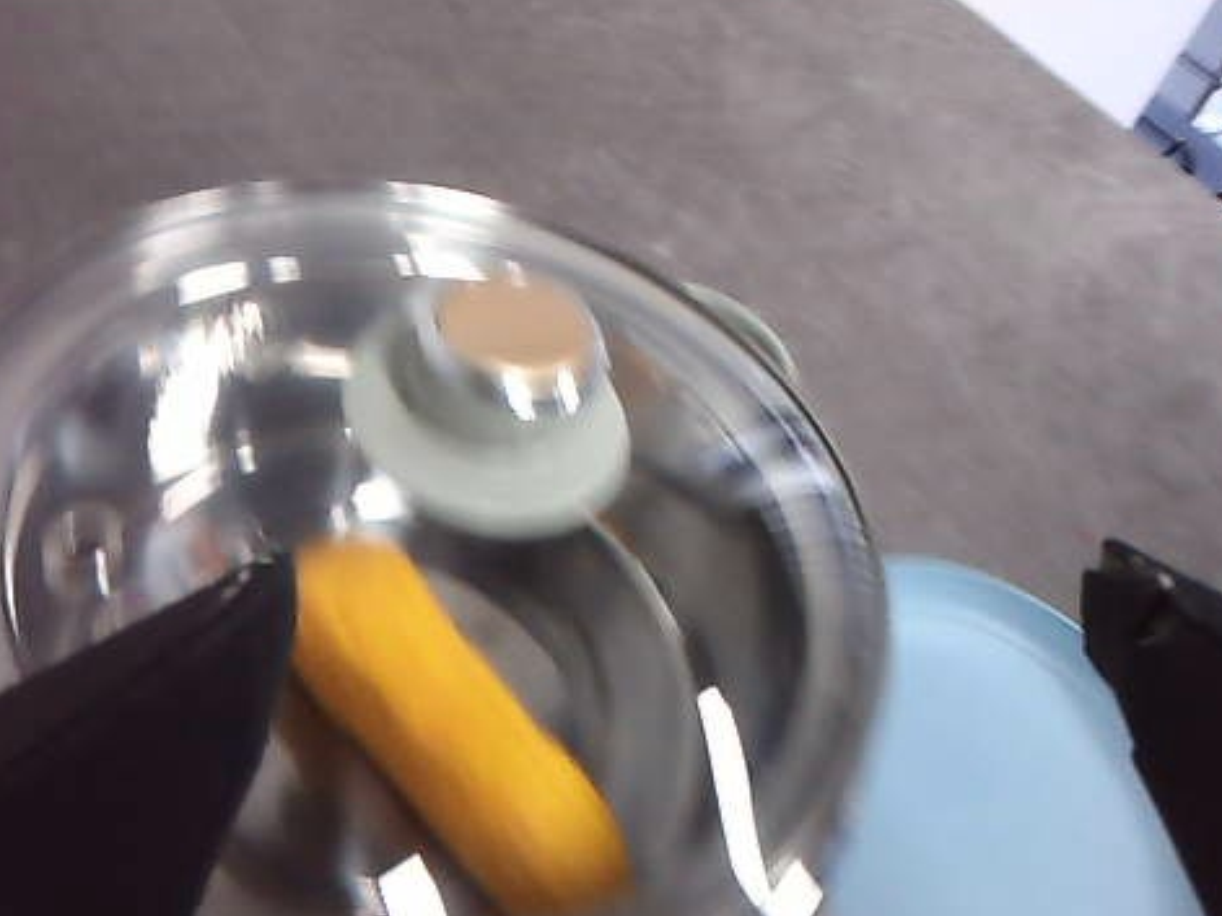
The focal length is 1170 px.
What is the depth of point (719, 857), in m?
0.264
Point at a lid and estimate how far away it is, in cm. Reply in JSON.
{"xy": [162, 349], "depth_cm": 32.7}
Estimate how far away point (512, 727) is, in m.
0.318
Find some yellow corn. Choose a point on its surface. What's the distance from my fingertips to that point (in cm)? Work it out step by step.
Where the fingertips would meet: at (695, 585), depth ≈ 13.3 cm
Yellow corn: at (457, 720), depth ≈ 31.4 cm
Ahead = object depth - fingertip depth = 31.4 - 13.3 = 18.1 cm
Right of the fingertips ≈ -6.3 cm
Down from the fingertips ≈ 7.2 cm
Total distance = √(ahead² + right² + down²) = √(18.1² + (-6.3)² + 7.2²) = 20.5 cm
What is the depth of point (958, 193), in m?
0.824
